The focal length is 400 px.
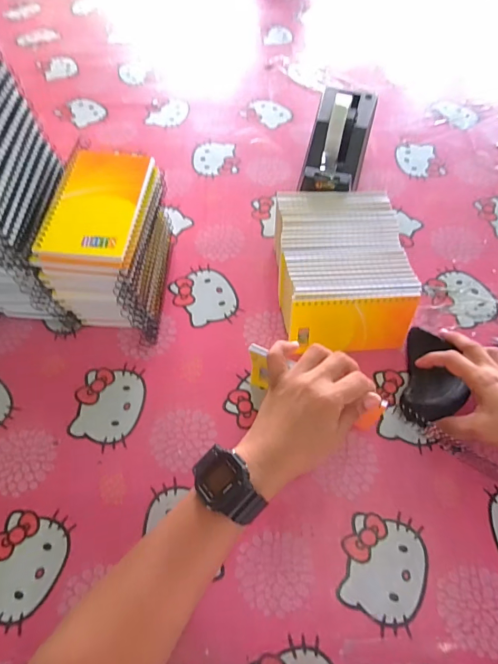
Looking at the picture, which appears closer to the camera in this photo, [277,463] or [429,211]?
[277,463]

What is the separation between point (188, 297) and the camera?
491mm

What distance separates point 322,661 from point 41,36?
109.3cm

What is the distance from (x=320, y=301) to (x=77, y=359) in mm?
279

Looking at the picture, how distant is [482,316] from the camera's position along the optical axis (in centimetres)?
47.5

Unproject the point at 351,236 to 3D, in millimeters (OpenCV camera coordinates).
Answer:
(115, -108, 439)

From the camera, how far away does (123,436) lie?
1.363ft

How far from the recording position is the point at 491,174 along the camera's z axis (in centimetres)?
59.3

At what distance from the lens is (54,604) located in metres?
0.350

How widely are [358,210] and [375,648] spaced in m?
0.418

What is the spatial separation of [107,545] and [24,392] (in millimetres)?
184

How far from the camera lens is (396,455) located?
40.2 cm

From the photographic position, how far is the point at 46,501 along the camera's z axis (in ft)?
1.270

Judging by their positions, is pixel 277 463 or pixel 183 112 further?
pixel 183 112

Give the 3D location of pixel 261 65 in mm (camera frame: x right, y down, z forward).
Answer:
(26, -515, 742)

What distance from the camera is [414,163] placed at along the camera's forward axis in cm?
60.4

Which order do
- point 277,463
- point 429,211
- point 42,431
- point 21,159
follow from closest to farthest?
point 277,463 → point 21,159 → point 42,431 → point 429,211

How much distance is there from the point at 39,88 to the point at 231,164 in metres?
0.404

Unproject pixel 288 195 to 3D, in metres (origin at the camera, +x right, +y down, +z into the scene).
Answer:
(0.048, -0.164, 0.466)

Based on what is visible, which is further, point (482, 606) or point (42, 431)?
point (42, 431)

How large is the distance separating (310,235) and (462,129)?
0.419 metres

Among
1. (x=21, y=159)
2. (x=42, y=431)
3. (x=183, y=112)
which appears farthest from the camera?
(x=183, y=112)

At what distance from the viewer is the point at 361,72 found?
0.723 m
